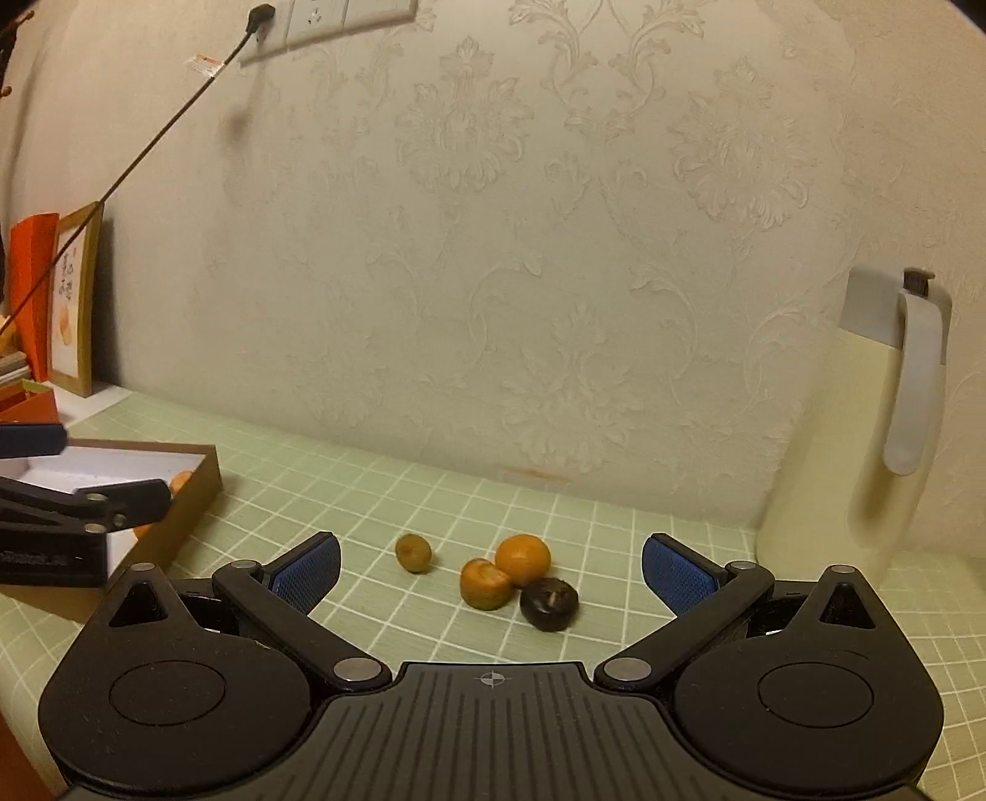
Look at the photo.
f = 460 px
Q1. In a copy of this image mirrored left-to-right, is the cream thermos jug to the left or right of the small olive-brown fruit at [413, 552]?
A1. Left.

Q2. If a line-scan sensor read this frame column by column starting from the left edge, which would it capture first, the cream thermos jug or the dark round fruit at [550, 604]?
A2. The dark round fruit.

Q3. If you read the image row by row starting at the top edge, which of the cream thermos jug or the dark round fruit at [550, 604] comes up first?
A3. The cream thermos jug.

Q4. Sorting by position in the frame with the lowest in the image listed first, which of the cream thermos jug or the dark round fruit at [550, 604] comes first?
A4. The dark round fruit.

